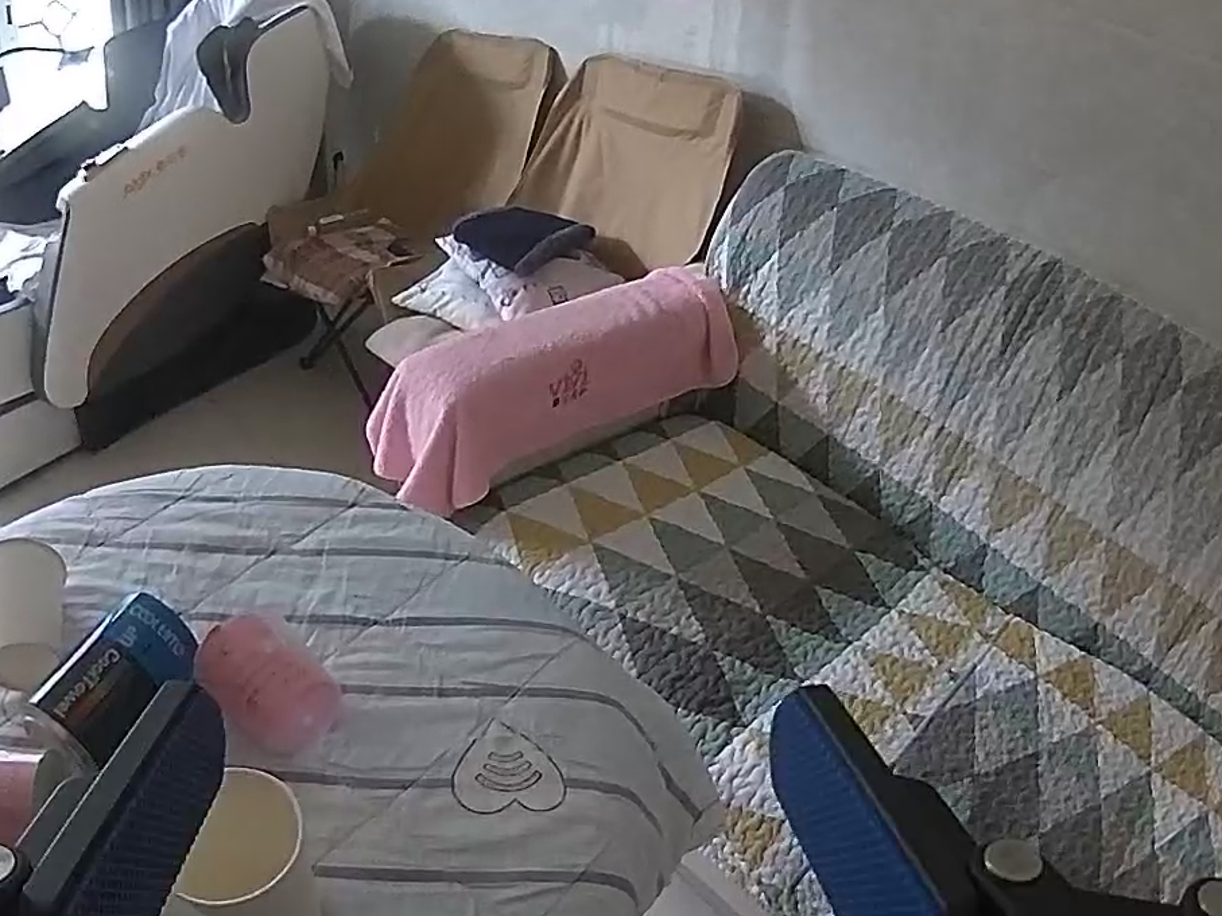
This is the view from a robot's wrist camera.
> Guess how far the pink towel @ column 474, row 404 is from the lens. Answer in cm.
About 111.6 centimetres.
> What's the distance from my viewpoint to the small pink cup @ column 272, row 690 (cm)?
It's about 44.1 centimetres away.
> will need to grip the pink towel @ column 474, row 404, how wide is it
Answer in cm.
I'd say 19.3 centimetres.
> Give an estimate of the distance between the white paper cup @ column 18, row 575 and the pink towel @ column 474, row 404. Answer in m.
Just about 0.708 metres.
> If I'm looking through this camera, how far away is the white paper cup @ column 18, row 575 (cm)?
Estimated at 49.4 centimetres.
